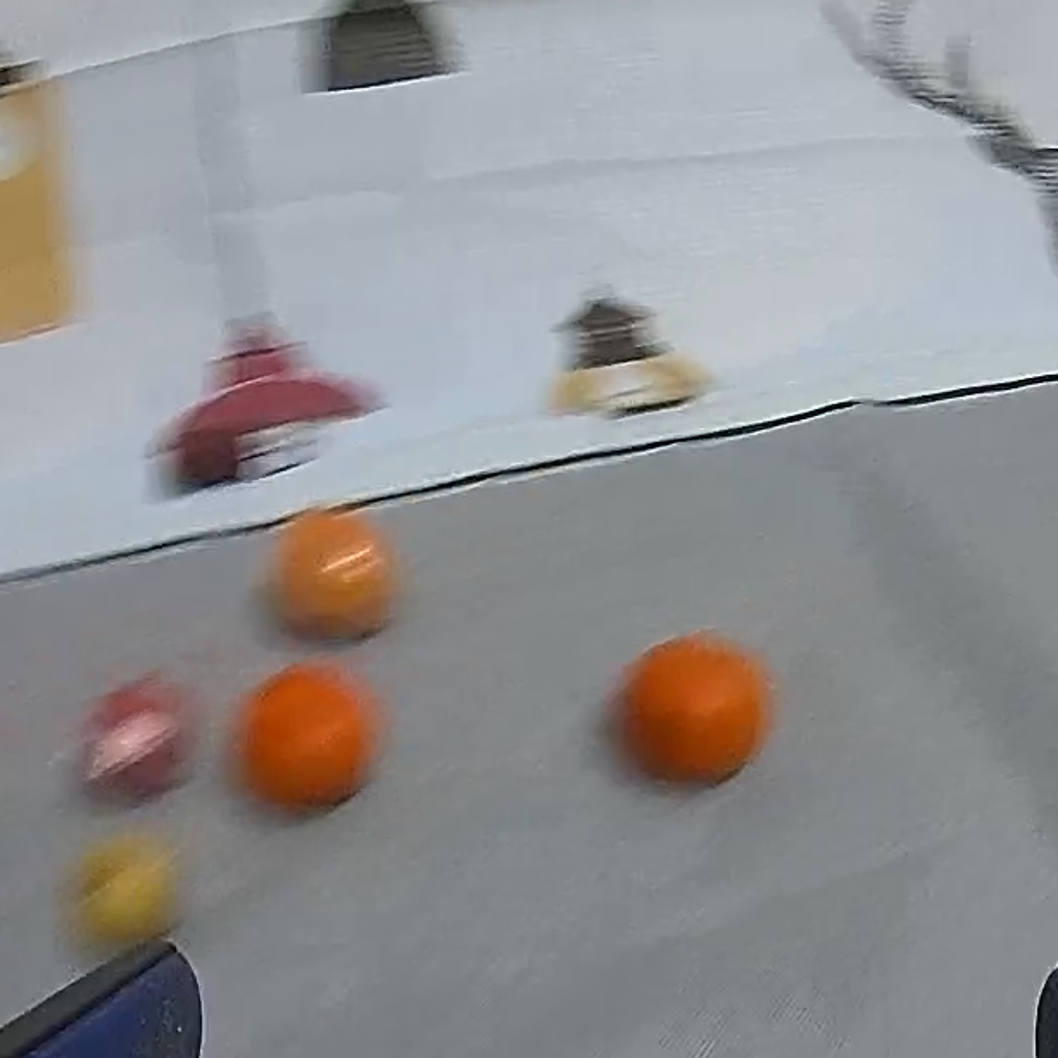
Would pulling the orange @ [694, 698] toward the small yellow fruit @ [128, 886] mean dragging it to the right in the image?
no
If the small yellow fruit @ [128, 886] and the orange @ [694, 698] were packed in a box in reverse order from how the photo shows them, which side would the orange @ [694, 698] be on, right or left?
left
